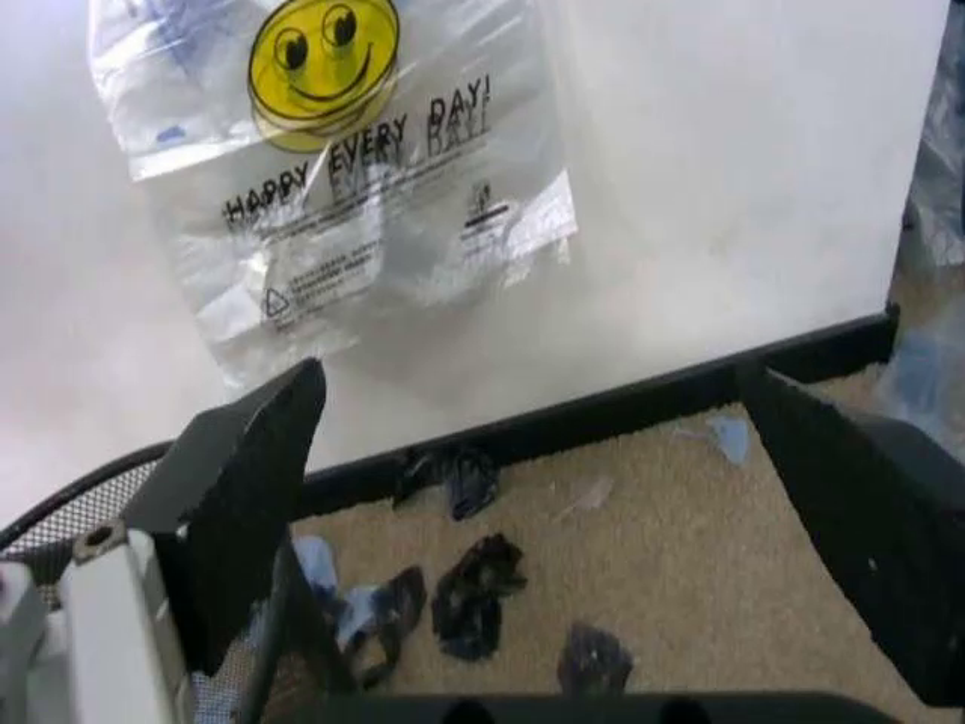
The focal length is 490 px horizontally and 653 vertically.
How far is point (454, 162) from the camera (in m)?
0.39
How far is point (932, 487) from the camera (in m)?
0.07
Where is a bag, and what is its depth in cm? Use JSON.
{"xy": [347, 162], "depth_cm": 37.2}
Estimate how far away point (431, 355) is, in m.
0.52
